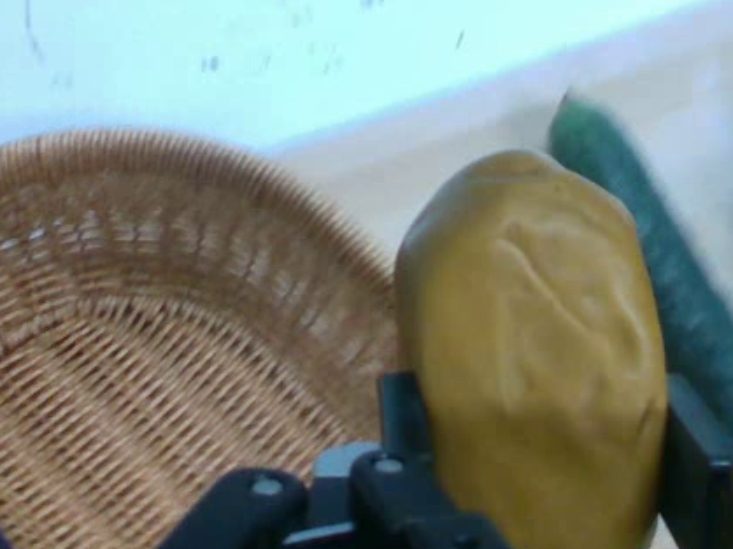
[INFO] nearer of the spot at pixel x=670, y=302 and the spot at pixel x=469, y=48: the spot at pixel x=670, y=302
[INFO] further back: the spot at pixel x=107, y=93 or the spot at pixel x=714, y=406: the spot at pixel x=107, y=93
[INFO] the spot at pixel x=306, y=327 camera distance: 0.428 metres
[INFO] the spot at pixel x=306, y=327 to the spot at pixel x=186, y=251 straight line: 0.059 metres
[INFO] the spot at pixel x=186, y=251 z distance from camera: 0.435 metres
[INFO] the spot at pixel x=267, y=293 depth estimate: 0.432 metres
[INFO] true distance the spot at pixel x=469, y=48 to the spot at pixel x=670, y=302: 0.155 metres
